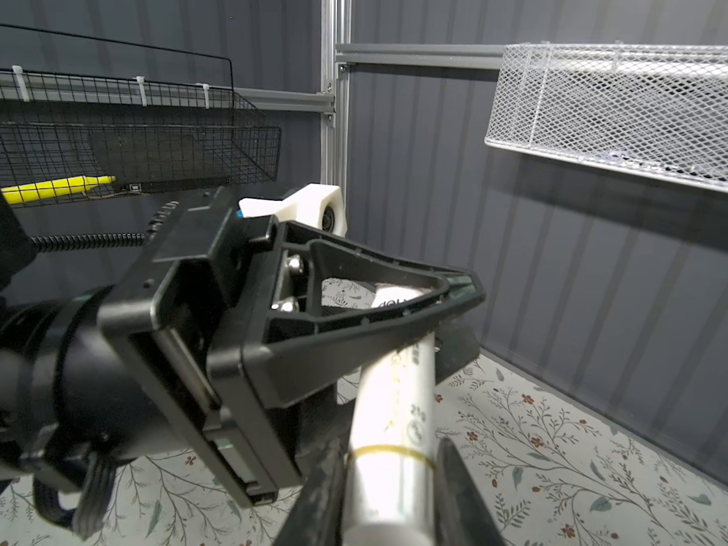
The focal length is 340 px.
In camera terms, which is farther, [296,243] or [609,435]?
[609,435]

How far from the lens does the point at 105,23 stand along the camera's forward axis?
18.96 inches

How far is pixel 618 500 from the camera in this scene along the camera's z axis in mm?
399

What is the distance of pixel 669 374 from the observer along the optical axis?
450 mm

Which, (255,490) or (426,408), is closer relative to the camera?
(426,408)

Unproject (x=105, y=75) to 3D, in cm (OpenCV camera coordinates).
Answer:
(-35.6, -25.7, 49.7)

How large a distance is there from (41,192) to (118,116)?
0.184 m

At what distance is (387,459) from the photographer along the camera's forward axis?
8.8 centimetres

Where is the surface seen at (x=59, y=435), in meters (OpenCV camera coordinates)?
(-0.087, 0.044, 0.107)

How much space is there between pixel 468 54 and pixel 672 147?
0.326m

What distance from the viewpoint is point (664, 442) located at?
476mm

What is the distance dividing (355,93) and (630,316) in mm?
645

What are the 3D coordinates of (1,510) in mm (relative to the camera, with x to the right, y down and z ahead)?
(-369, 228, 389)

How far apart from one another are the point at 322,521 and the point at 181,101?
2.079ft

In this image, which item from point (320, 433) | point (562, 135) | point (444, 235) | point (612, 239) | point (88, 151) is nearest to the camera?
point (320, 433)

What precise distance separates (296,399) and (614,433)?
573 millimetres

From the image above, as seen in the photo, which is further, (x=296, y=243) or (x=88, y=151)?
(x=88, y=151)

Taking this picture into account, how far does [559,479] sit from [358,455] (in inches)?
18.08

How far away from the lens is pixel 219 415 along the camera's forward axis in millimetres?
106

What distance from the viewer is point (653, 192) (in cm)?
40.9

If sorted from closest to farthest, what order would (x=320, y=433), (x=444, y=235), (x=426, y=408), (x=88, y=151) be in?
(x=426, y=408) → (x=320, y=433) → (x=88, y=151) → (x=444, y=235)

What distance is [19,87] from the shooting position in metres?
0.437

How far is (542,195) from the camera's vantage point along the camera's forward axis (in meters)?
0.511
